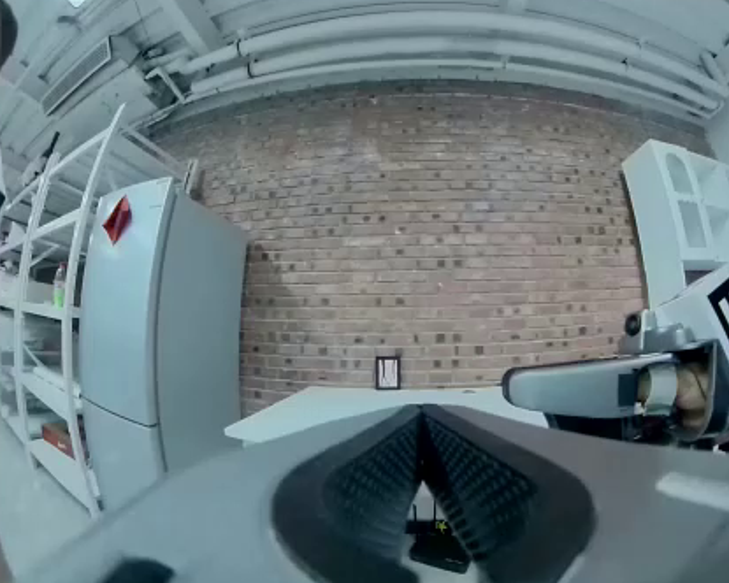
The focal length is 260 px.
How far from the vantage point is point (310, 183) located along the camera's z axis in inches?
54.70

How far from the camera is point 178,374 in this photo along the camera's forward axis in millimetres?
902

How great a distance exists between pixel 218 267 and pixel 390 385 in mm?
928

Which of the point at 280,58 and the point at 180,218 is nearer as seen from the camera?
the point at 180,218

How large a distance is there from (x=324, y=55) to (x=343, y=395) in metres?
1.787

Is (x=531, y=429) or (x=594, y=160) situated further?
(x=594, y=160)

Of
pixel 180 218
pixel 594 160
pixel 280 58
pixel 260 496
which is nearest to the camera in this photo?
pixel 260 496

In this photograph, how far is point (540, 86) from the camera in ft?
3.872

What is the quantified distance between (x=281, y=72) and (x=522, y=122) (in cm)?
147.8

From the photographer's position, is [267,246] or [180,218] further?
[267,246]

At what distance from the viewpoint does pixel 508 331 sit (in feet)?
3.581

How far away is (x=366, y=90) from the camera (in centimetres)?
140.8

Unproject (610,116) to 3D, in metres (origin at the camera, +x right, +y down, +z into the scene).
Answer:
(1.550, -1.158, 1.053)

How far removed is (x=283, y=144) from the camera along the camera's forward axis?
1465mm

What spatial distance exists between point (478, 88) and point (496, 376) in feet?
5.463

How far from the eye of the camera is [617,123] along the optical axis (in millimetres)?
1038

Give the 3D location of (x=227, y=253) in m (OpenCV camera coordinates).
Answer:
(-0.643, -0.170, 1.199)

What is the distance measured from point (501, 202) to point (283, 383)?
4.653 feet

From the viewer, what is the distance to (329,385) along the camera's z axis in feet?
4.077

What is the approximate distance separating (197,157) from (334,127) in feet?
3.281

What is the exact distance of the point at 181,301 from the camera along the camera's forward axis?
939 millimetres

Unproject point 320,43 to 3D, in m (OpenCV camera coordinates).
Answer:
(-0.318, -1.420, 1.192)

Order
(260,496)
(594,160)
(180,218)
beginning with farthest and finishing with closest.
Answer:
(594,160) → (180,218) → (260,496)
